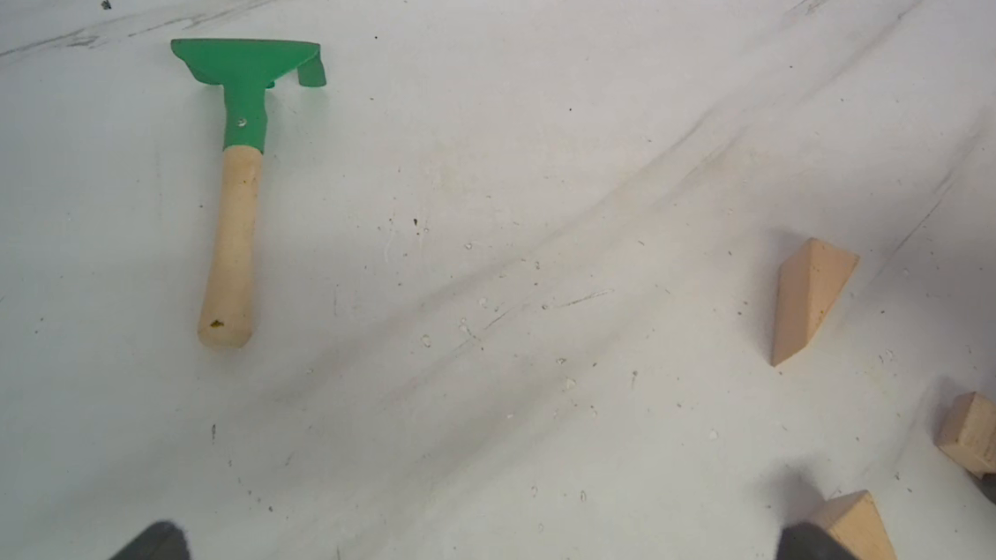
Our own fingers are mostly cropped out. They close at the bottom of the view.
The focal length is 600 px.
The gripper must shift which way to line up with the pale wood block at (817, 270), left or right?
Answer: right
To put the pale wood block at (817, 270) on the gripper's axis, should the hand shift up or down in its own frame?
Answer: down
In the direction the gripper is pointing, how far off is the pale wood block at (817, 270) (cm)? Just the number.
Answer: 18.8
